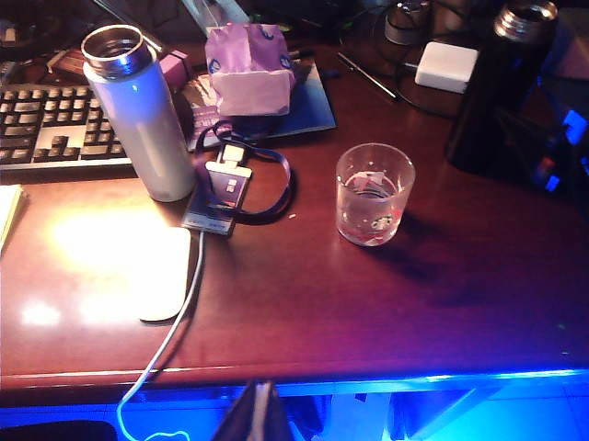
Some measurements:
Copying the photo's arrangement of the cup and the white bottle at (123, 73) onto a shelf, which side would the cup occupy, left or right?
right
Cutting the photo along a vertical line between the cup and the white bottle at (123, 73), which half, left or right, would the cup end up in?
right
